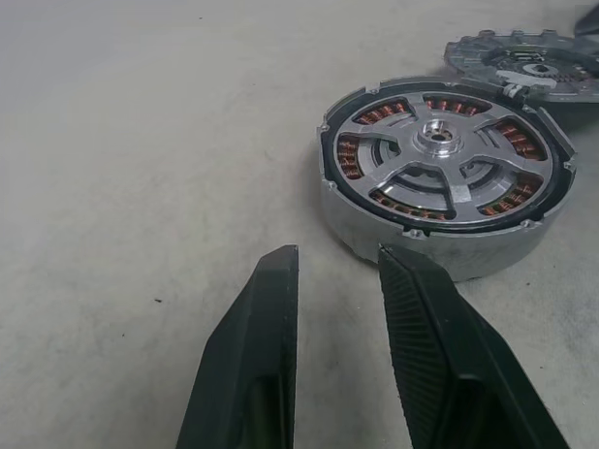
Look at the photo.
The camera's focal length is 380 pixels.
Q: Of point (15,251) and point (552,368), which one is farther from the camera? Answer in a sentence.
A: Point (15,251) is further away.
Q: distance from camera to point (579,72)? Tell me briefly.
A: Roughly 15.2cm.
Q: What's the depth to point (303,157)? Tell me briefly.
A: Somewhere near 15.9cm.
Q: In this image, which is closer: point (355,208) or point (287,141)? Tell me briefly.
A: point (355,208)
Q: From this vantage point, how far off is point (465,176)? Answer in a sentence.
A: It's roughly 11.7cm from the lens.
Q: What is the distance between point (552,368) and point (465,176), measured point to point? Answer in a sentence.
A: My estimate is 5.8cm.
